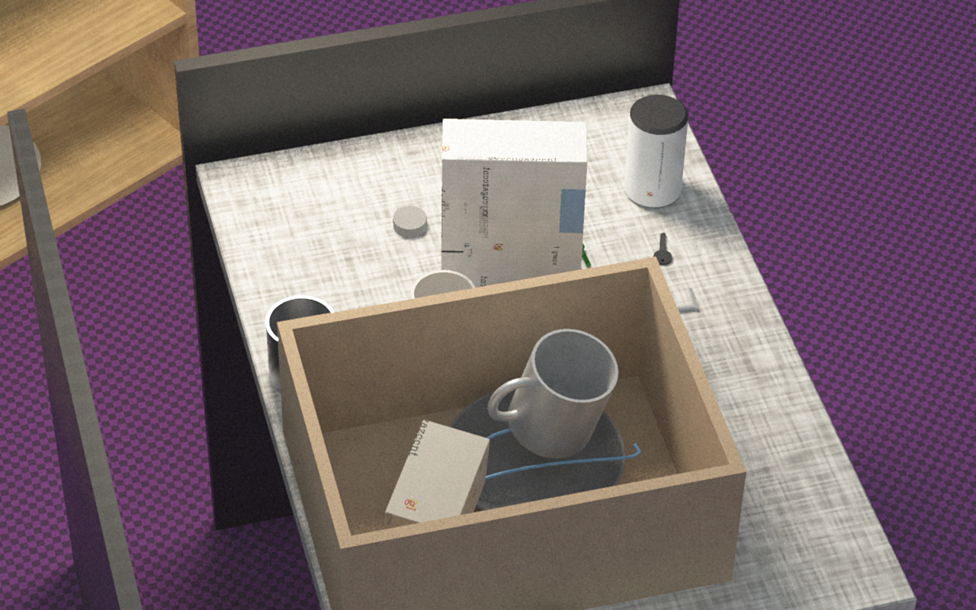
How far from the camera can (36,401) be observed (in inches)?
150.28

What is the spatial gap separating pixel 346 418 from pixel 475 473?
0.774 feet

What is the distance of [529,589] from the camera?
2.673 m

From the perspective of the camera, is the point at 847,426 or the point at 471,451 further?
the point at 847,426

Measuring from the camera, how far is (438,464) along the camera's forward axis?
8.799 feet

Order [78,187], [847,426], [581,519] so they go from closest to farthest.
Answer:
[581,519] → [847,426] → [78,187]

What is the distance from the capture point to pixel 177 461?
3745 mm

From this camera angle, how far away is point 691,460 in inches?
109.15

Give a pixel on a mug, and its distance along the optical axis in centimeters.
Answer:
[559,393], 283.0 centimeters

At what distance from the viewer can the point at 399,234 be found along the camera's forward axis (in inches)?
121.31

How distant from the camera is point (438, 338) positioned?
2.812 meters

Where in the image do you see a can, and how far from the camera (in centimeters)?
(656,150), 305.0 centimeters

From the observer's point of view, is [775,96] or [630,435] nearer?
[630,435]

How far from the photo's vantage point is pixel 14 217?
159.25 inches

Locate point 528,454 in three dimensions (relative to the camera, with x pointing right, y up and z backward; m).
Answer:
(0.043, -0.156, -2.851)

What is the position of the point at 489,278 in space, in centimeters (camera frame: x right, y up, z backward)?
(0.1, 2.9, -298.0)

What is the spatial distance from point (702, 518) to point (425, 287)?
1.424 feet

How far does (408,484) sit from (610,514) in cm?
20.2

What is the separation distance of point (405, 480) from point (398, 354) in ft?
0.624
